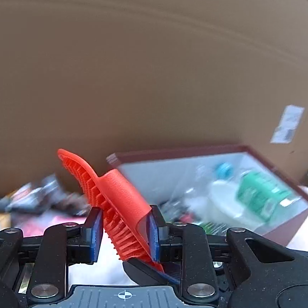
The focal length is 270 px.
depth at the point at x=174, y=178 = 43 cm
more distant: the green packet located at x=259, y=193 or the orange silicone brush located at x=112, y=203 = The green packet
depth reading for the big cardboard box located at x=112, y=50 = 31 cm
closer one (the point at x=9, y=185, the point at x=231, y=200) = The point at x=9, y=185
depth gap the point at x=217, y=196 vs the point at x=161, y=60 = 7 cm
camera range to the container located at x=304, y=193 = 39 cm
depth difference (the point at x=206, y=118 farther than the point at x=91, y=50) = 13 cm
